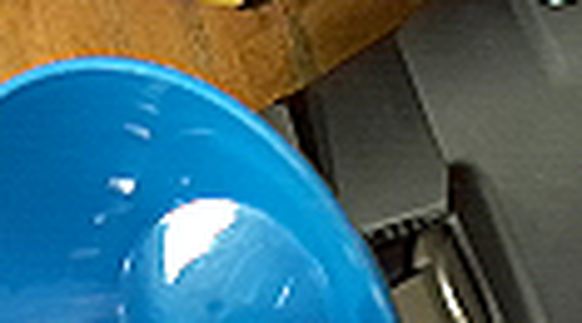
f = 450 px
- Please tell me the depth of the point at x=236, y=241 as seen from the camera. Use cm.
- 17.8 cm
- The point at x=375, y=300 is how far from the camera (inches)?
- 4.6 in
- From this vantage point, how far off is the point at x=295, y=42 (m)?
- 0.941 m
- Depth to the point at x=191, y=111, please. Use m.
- 0.142 m
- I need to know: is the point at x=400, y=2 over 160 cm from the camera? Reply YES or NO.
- NO
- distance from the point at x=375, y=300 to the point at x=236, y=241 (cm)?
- 7.6 cm
